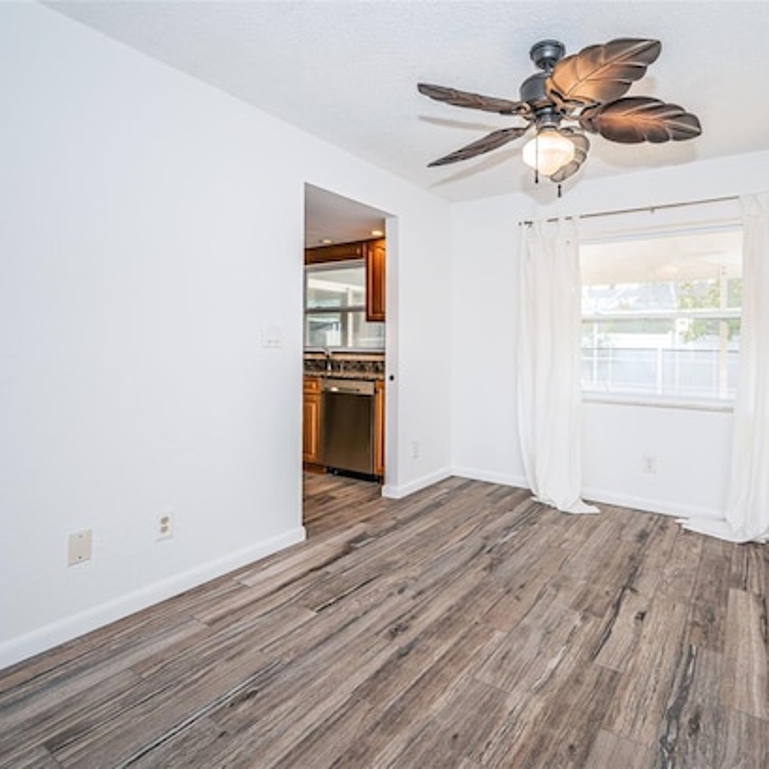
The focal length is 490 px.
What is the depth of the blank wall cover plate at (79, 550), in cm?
194.1
